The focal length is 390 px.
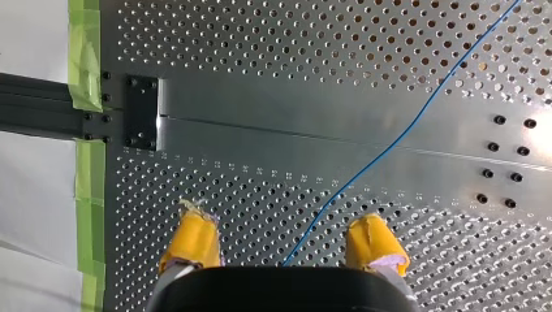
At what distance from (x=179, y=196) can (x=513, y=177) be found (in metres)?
0.417

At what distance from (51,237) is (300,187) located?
0.417 m

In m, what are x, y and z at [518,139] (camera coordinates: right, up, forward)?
(0.262, 0.030, 0.428)

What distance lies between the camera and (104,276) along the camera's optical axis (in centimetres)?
61.3

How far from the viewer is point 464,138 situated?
0.442 meters

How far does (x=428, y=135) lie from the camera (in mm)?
451

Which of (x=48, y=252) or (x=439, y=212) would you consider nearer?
(x=439, y=212)

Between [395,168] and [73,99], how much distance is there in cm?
45.3

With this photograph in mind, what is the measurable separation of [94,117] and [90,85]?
46mm

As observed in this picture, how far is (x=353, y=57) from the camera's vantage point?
460 millimetres

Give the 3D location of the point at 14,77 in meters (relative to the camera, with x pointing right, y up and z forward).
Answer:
(-0.395, 0.135, 0.591)

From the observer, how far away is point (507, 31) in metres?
0.412

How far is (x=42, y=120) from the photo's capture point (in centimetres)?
59.5

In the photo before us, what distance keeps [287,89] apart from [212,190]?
0.171 metres

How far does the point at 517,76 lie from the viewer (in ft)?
1.368

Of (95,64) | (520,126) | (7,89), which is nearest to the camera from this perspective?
(520,126)

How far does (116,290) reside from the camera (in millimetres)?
612

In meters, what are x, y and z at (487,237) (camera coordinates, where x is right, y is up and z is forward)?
(0.243, -0.081, 0.456)

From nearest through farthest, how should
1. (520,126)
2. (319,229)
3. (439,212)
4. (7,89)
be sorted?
1. (520,126)
2. (439,212)
3. (319,229)
4. (7,89)

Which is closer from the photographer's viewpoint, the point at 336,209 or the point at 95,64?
the point at 336,209

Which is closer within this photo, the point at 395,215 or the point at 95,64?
the point at 395,215

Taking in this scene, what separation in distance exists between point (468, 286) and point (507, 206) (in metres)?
0.108

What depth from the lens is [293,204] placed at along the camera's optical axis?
512 mm
